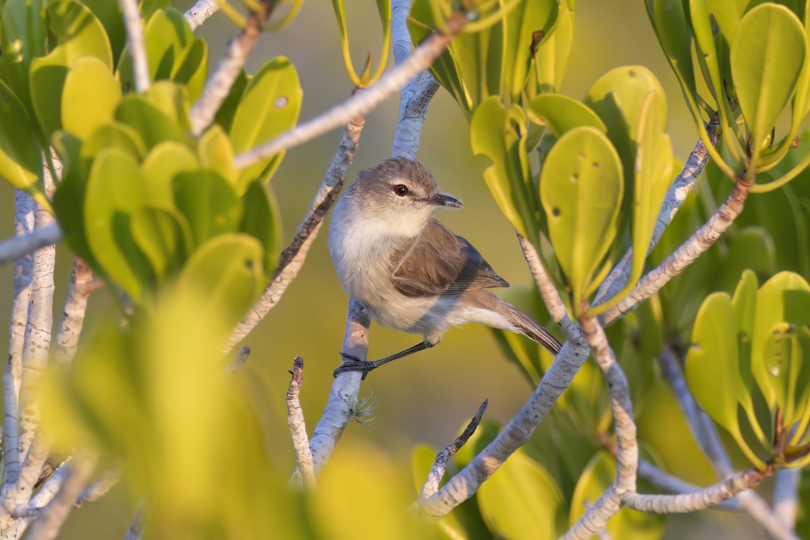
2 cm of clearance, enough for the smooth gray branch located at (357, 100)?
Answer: yes
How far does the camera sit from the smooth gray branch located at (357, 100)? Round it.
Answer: 36 cm
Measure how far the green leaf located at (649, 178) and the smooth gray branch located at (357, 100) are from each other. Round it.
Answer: 10 cm
